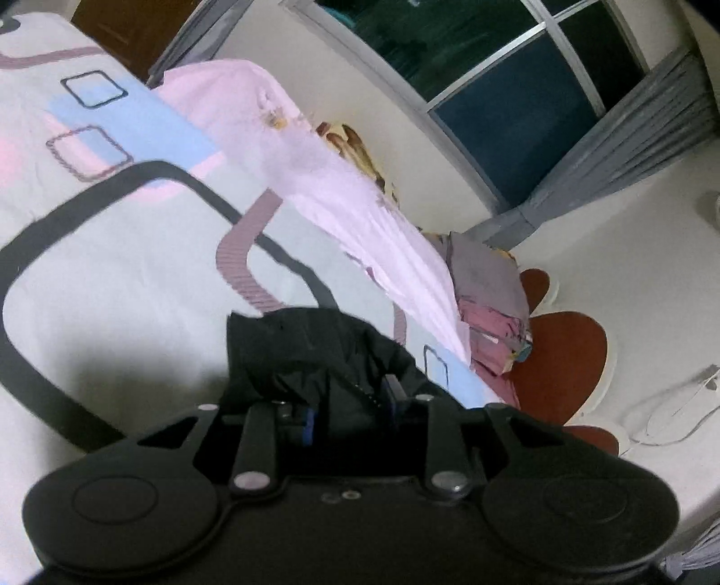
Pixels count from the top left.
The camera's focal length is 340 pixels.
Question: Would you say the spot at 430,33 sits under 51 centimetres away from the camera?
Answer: No.

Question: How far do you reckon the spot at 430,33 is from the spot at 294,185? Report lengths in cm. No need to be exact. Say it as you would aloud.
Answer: One hundred twenty-nine centimetres.

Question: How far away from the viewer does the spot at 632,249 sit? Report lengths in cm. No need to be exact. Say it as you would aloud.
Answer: One hundred forty-one centimetres.

